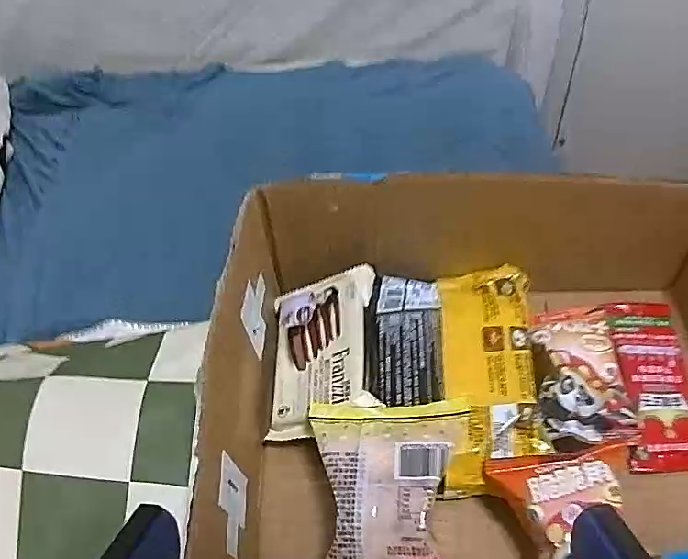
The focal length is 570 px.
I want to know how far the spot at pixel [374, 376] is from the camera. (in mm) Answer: 333 mm
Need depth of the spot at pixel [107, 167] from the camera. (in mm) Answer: 1156 mm
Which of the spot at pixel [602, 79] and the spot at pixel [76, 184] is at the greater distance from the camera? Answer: the spot at pixel [602, 79]
